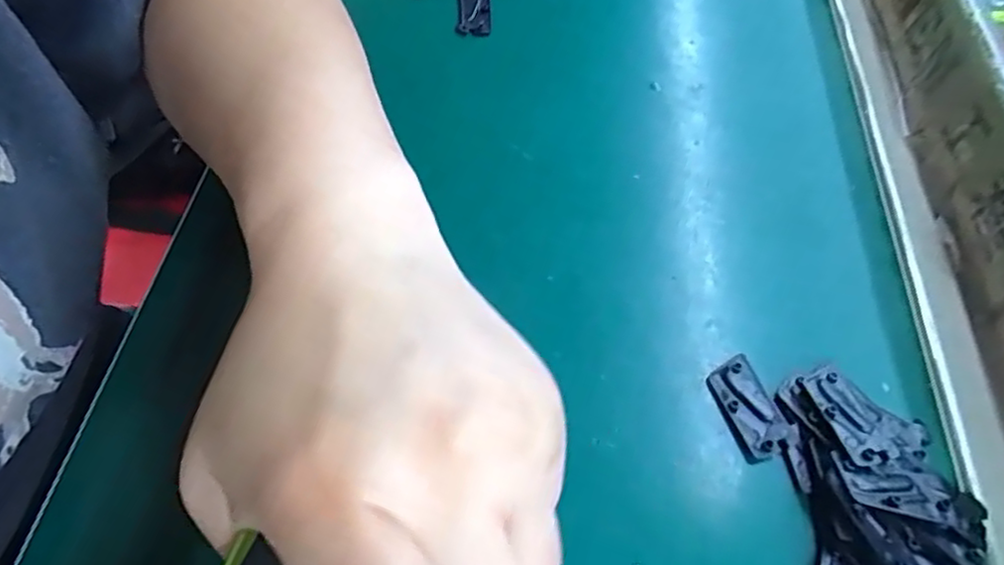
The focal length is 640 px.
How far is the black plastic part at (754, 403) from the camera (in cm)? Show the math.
Opposite edges: (719, 364), (776, 455)
Physical size ≈ 3.7 cm
Size in the image = √((776 - 719)² + (455 - 364)²) = 107 px
Depth = focal length × physical size / size in the image = 640 × 3.7 / 107 = 22.1 cm
